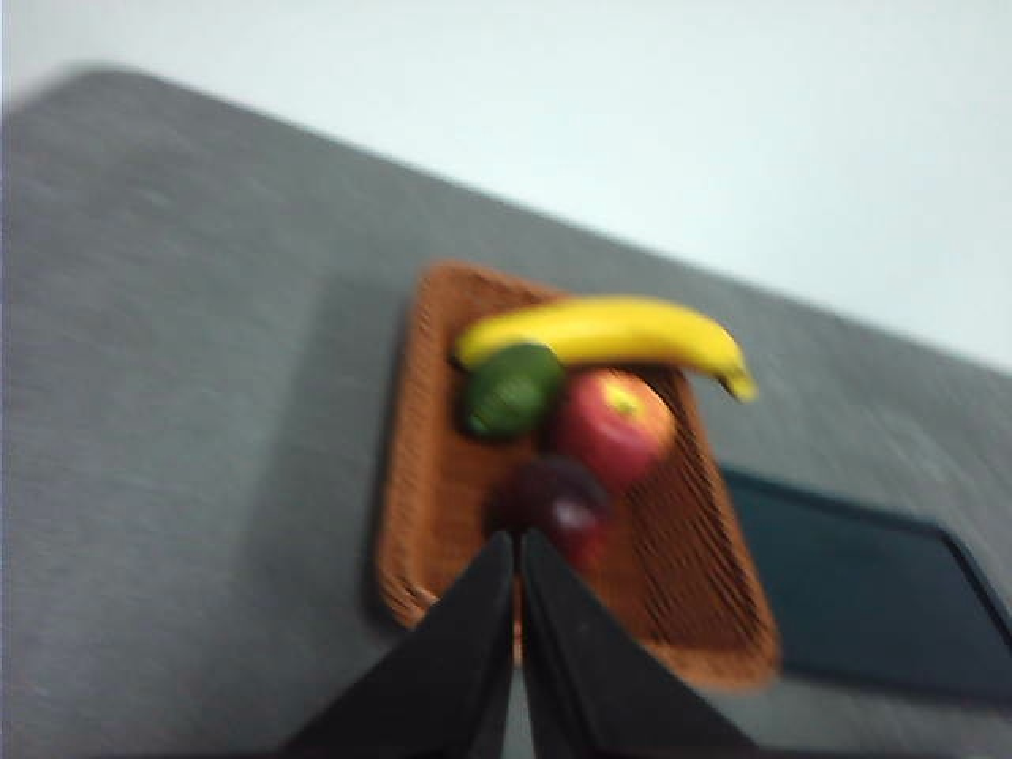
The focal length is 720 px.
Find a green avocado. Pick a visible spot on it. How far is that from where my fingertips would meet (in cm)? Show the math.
Where the fingertips would meet: at (523, 552), depth: about 12.3 cm
Green avocado: at (511, 391), depth: about 42.1 cm
Forward = object depth - fingertip depth = 42.1 - 12.3 = 29.8 cm
Right of the fingertips: about -0.5 cm
Down from the fingertips: about -2.3 cm
Straight-line distance = sqrt(forward^2 + right^2 + down^2) = sqrt(29.8^2 + (-0.5)^2 + (-2.3)^2) = 29.9 cm
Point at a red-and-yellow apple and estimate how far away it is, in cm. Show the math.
Position in the image: (612, 422)
Edge pixels: (567, 391), (658, 459)
Size in pixels = sqrt((658 - 567)^2 + (459 - 391)^2) = 114 px
True size: about 6.5 cm
Distance from the camera = focal length * true size / size in pixels = 720 * 6.5 / 114 = 41.1 cm
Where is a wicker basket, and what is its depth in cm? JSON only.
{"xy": [675, 573], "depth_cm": 40.0}
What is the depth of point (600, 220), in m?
0.793
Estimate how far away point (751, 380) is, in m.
0.669
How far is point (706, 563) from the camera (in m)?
0.390
